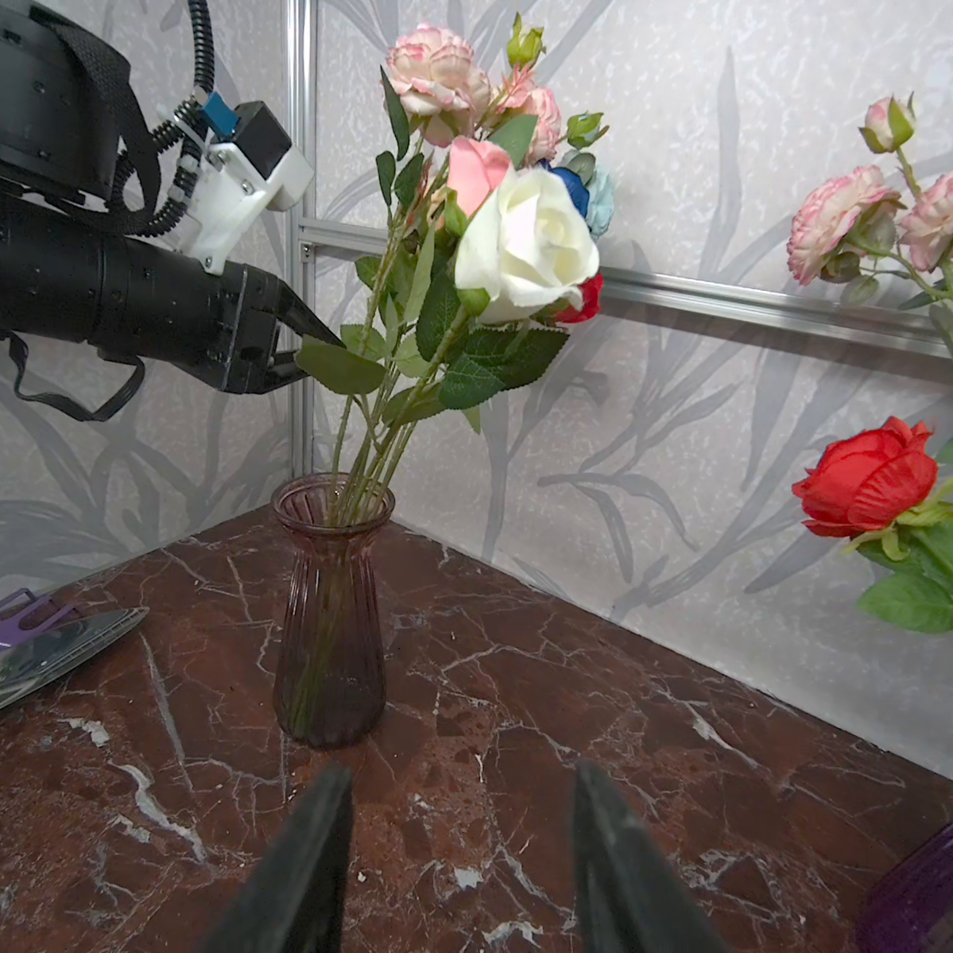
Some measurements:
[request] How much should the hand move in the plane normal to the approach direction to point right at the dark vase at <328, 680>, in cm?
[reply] left by 10.4 cm, down by 26.1 cm
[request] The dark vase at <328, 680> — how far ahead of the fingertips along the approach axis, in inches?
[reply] 10.9 in
